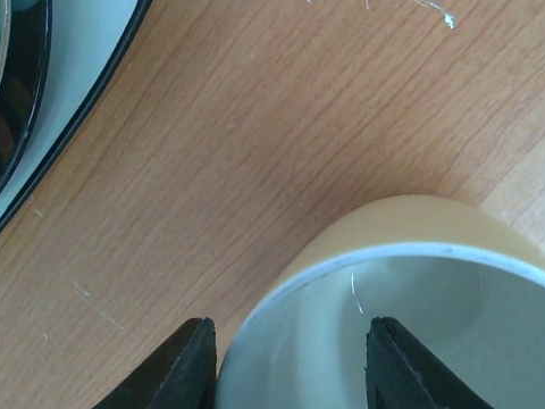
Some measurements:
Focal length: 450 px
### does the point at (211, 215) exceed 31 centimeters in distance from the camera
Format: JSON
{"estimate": false}

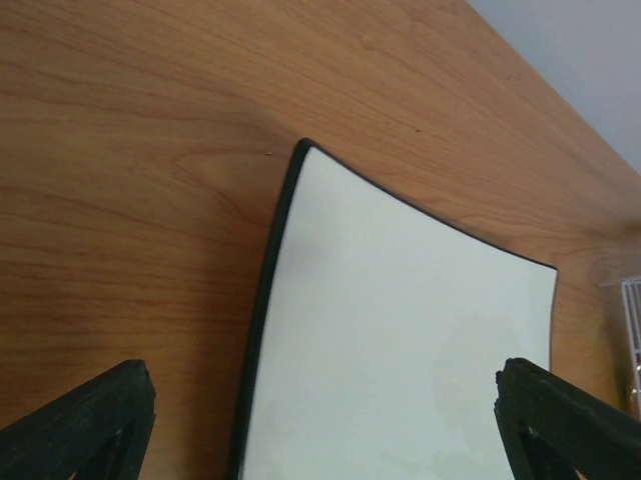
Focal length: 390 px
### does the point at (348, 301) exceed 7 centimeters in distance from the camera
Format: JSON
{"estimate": true}

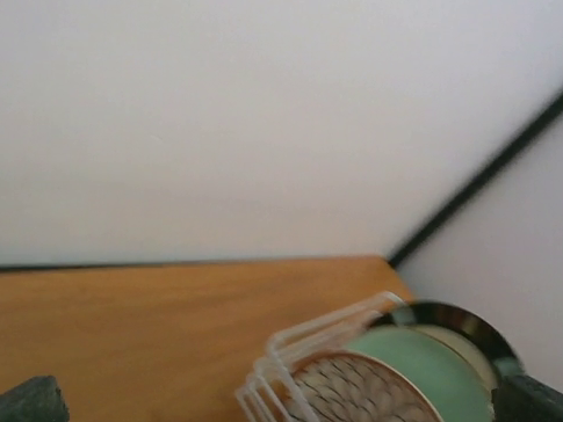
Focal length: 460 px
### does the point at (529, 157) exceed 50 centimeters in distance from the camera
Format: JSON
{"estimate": true}

